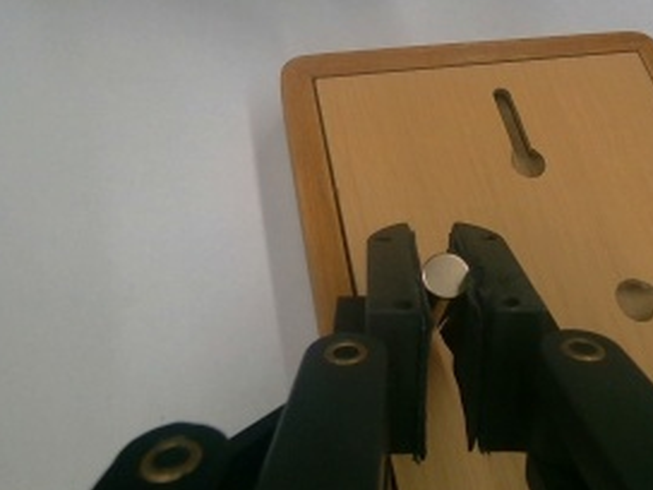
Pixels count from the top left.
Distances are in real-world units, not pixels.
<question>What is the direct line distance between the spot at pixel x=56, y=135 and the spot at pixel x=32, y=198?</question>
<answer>Measured in 3D, the distance from the spot at pixel x=56, y=135 to the spot at pixel x=32, y=198 is 0.021 meters.</answer>
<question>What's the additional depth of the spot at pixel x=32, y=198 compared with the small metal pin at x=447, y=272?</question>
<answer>Measured from the camera, the spot at pixel x=32, y=198 sits behind the small metal pin at x=447, y=272 by 0.068 meters.</answer>
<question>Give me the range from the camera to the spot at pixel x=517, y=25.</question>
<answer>Looking through the camera, the spot at pixel x=517, y=25 is about 0.185 meters away.</answer>
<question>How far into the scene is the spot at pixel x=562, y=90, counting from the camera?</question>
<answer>The spot at pixel x=562, y=90 has a depth from the camera of 0.148 meters.</answer>
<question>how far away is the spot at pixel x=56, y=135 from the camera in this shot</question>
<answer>Seen from the camera, the spot at pixel x=56, y=135 lies at a depth of 0.160 meters.</answer>
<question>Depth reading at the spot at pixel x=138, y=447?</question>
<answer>Seen from the camera, the spot at pixel x=138, y=447 lies at a depth of 0.061 meters.</answer>
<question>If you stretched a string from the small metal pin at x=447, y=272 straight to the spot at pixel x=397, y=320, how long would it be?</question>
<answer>Straight-line distance, the small metal pin at x=447, y=272 to the spot at pixel x=397, y=320: 0.015 meters.</answer>
